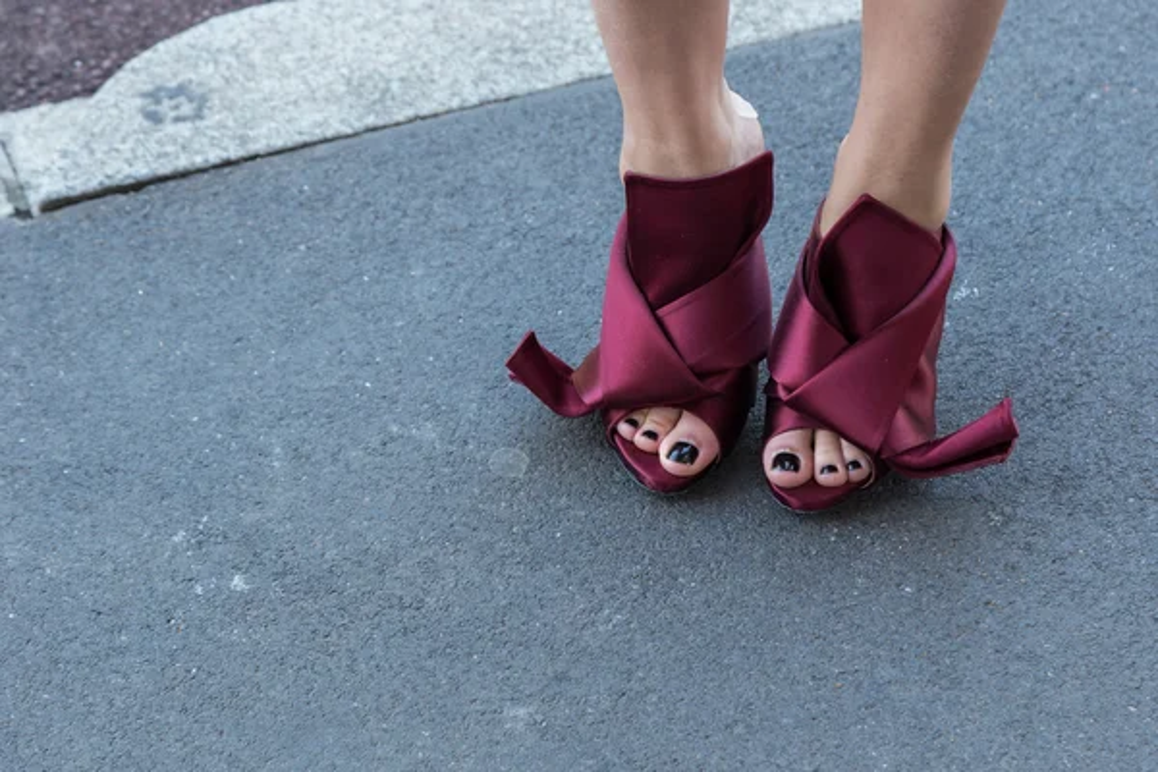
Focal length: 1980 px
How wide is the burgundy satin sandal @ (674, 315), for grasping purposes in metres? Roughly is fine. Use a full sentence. The true width of the burgundy satin sandal @ (674, 315) is 0.10 meters.
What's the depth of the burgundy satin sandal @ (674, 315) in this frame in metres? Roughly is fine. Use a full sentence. Looking through the camera, the burgundy satin sandal @ (674, 315) is about 1.13 meters away.
